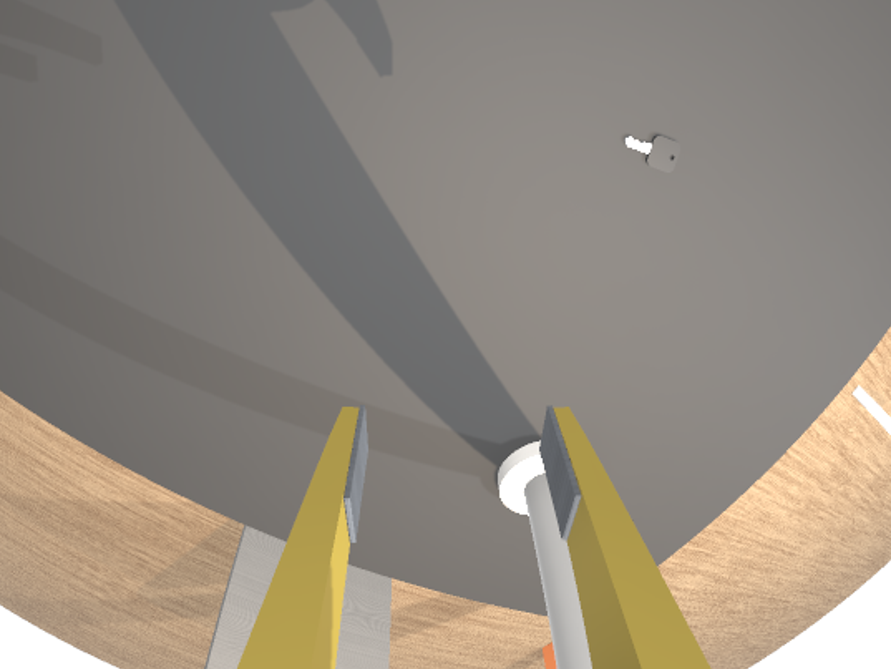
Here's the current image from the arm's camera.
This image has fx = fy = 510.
The key, left or right of the fingertips, and how much?
I need to move sideways to line up with the key, and the move is 15.5 cm right.
Looking at the image, does the point at <173, 229> sit to the right of the end effector? (Y/N)
N
how much do i slide the jaws over and up or down so they're lined up on the point at <578, 135>
Pointing the fingers straight at the point at <578, 135> calls for a shift of 9.4 cm right and 6.2 cm up.
Relative to my fingertips, how far to the side is the point at <73, 369>?
Centering the tool tip on the point at <73, 369> calls for a sideways translation of 34.8 cm left.
would 40 cm of forward travel leave the gripper short of the key
(Y/N)
N
Approach-axis distance from fingertips to the point at <73, 369>, please.
Along where the gripper points, the separation between its tips and the point at <73, 369> is 21.6 cm.
Tell me whether the jaws would still fall short of the point at <578, 135> once pushed 46 cm along their axis. (Y/N)
N
